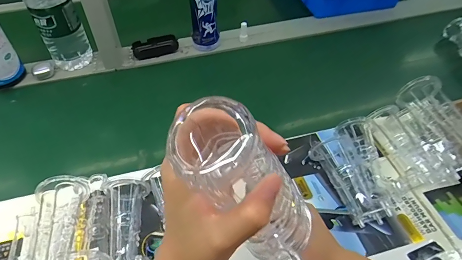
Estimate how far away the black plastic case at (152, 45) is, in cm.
78.2
